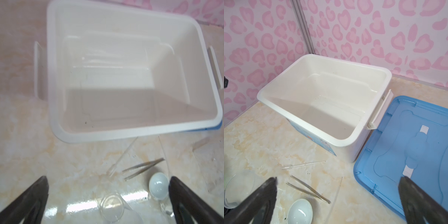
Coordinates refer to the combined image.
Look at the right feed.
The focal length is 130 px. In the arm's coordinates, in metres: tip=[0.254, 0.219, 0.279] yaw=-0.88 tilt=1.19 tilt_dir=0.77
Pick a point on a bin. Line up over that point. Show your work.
Bin: at (298, 121)
Going straight down, the gripper lands at: (358, 213)
Offset right in the picture ≈ -0.102 m
Offset up in the picture ≈ 0.143 m
Picture right, in the arm's axes = (cos(yaw), sin(yaw)) = (cos(-0.88), sin(-0.88)) = (0.637, -0.771)
Picture up, in the arm's axes = (-sin(yaw), cos(yaw)) = (0.771, 0.637)
Move = offset right × picture right + offset up × picture up = -0.102 × (0.637, -0.771) + 0.143 × (0.771, 0.637) = (0.045, 0.170) m
Target = tip + move = (0.254, 0.219) + (0.045, 0.170) = (0.299, 0.389) m
Distance to move = √(0.045² + 0.170²) = 0.176 m
Lined up before moving (within 0.02 m)? 0.176 ≥ 0.02, so no
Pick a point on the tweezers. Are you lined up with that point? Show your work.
Tweezers: at (310, 189)
Going straight down, the gripper lands at: (358, 213)
Offset right in the picture ≈ -0.126 m
Offset up in the picture ≈ 0.053 m
Picture right, in the arm's axes = (cos(yaw), sin(yaw)) = (cos(-0.88), sin(-0.88)) = (0.637, -0.771)
Picture up, in the arm's axes = (-sin(yaw), cos(yaw)) = (0.771, 0.637)
Move = offset right × picture right + offset up × picture up = -0.126 × (0.637, -0.771) + 0.053 × (0.771, 0.637) = (-0.039, 0.131) m
Target = tip + move = (0.254, 0.219) + (-0.039, 0.131) = (0.215, 0.350) m
Distance to move = √((-0.039)² + 0.131²) = 0.137 m
Lined up (within 0.02 m)? 0.137 ≥ 0.02, so no
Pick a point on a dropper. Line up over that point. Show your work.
Dropper: at (303, 164)
Going straight down, the gripper lands at: (358, 213)
Offset right in the picture ≈ -0.155 m
Offset up in the picture ≈ 0.118 m
Picture right, in the arm's axes = (cos(yaw), sin(yaw)) = (cos(-0.88), sin(-0.88)) = (0.637, -0.771)
Picture up, in the arm's axes = (-sin(yaw), cos(yaw)) = (0.771, 0.637)
Move = offset right × picture right + offset up × picture up = -0.155 × (0.637, -0.771) + 0.118 × (0.771, 0.637) = (-0.008, 0.195) m
Target = tip + move = (0.254, 0.219) + (-0.008, 0.195) = (0.246, 0.414) m
Distance to move = √((-0.008)² + 0.195²) = 0.195 m
Lined up before moving (within 0.02 m)? 0.195 ≥ 0.02, so no
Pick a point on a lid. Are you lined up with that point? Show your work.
Lid: at (440, 145)
Going straight down, the gripper lands at: (358, 213)
Offset right in the picture ≈ 0.241 m
Offset up in the picture ≈ 0.135 m
Picture right, in the arm's axes = (cos(yaw), sin(yaw)) = (cos(-0.88), sin(-0.88)) = (0.637, -0.771)
Picture up, in the arm's axes = (-sin(yaw), cos(yaw)) = (0.771, 0.637)
Move = offset right × picture right + offset up × picture up = 0.241 × (0.637, -0.771) + 0.135 × (0.771, 0.637) = (0.258, -0.100) m
Target = tip + move = (0.254, 0.219) + (0.258, -0.100) = (0.512, 0.119) m
Distance to move = √(0.258² + (-0.100)²) = 0.277 m
Lined up (within 0.02 m)? 0.277 ≥ 0.02, so no
